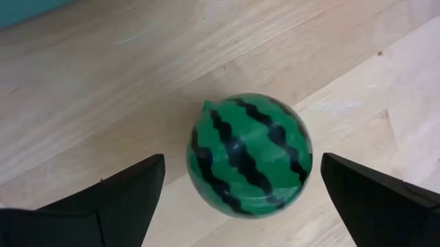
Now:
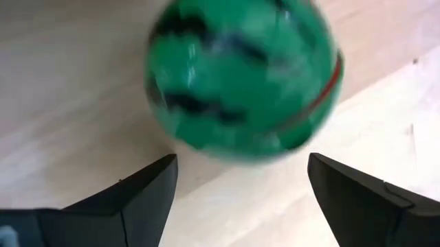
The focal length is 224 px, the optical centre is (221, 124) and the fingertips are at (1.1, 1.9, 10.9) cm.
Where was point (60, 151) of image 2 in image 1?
[79, 137]
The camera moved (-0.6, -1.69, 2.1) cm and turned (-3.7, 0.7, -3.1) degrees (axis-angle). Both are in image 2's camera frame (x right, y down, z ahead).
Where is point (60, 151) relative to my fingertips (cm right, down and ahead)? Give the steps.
Same point in image 1: (79, 137)
Lens distortion: small
Corrected for the turn = (79, 137) rotated by (3.7, -0.7, 3.1) degrees = (75, 115)
Shift in y = 115 − 151 = -36 px
Pixels from centre = 115 − 124 = -9 px
Depth = (focal length × move down − pixels from centre × move ahead) / shift = (224 × (-1.69) − (-9) × 2.1) / (-36) = (-378.56 − (-18.9)) / (-36) = -359.66 / (-36) = 10.0 cm
Right of the camera = (x − centre x) × depth / focal length = (60 − 221) × 10.0 / 224 = -7.2 cm
Down from the camera = (y − centre y) × depth / focal length = (151 − 124) × 10.0 / 224 = 1.2 cm
Offset = (right, down, depth) − fingertips = (-7.2, 1.2, 10.0) − (1.1, 1.9, 10.9) = (-8.3, -0.7, -0.9) cm
Between the fingers? no
